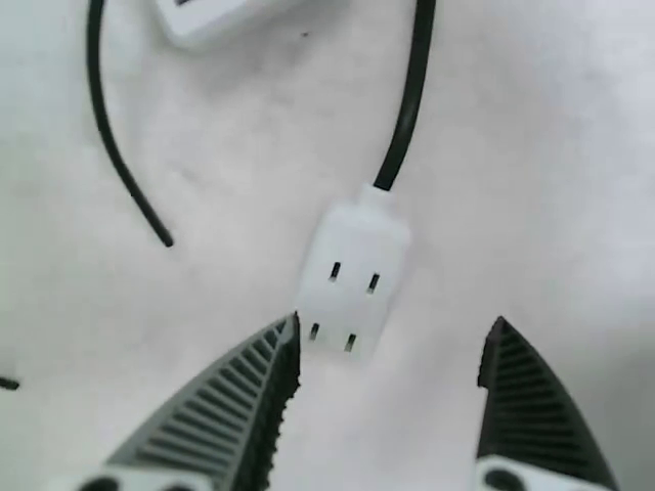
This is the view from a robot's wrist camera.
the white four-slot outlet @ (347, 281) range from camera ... 0.16 m
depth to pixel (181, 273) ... 0.16 m
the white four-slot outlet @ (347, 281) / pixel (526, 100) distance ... 0.08 m
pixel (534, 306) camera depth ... 0.17 m
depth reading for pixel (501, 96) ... 0.14 m
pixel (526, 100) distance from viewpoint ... 0.14 m
